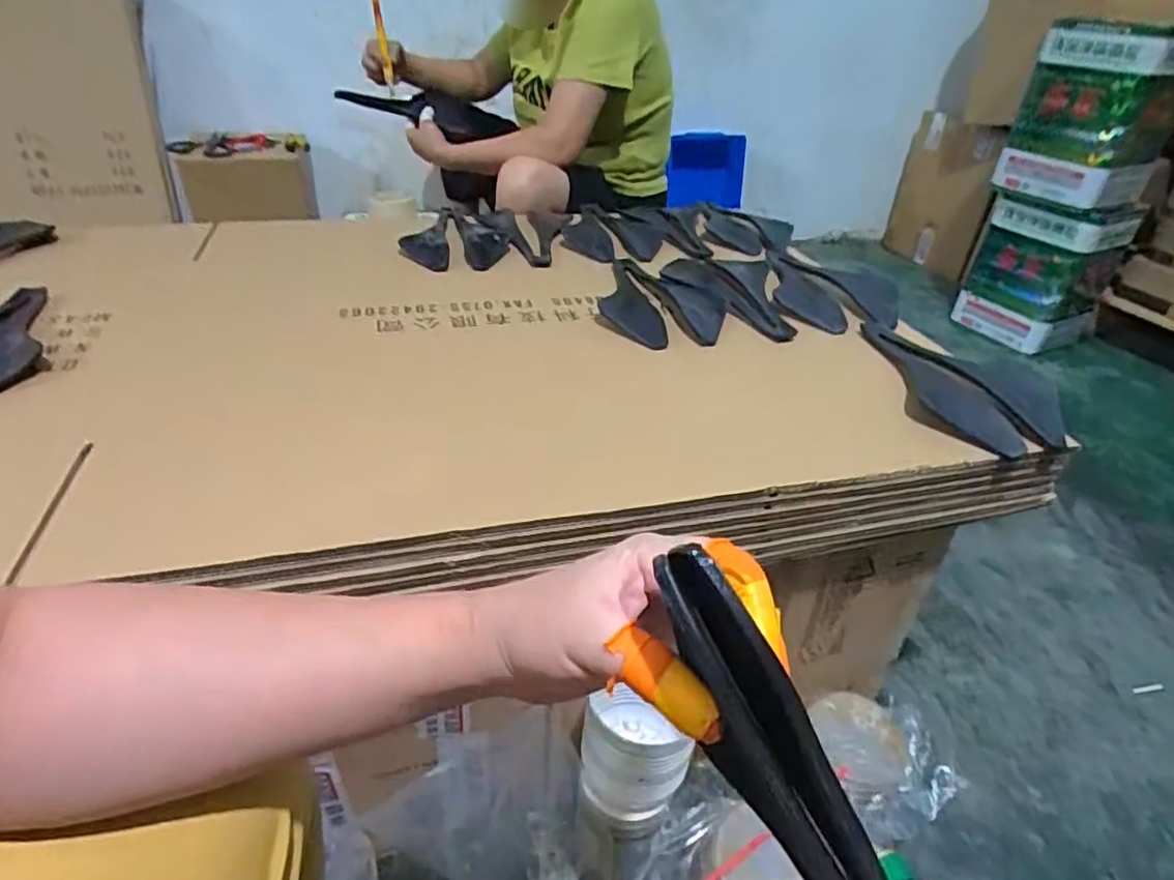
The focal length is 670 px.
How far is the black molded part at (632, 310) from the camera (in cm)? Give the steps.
Opposite edges: (612, 268), (668, 342)
True size ≈ 10.4 cm
Size in pixels = √((668 − 612)² + (342 − 268)²) = 93 px
Depth = focal length × true size ÷ size in pixels = 670 × 10.4 ÷ 93 = 74.9 cm
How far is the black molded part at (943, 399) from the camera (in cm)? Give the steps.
Opposite edges: (865, 339), (1025, 440)
True size ≈ 18.8 cm
Size in pixels = √((1025 − 865)² + (440 − 339)²) = 189 px
Depth = focal length × true size ÷ size in pixels = 670 × 18.8 ÷ 189 = 66.6 cm
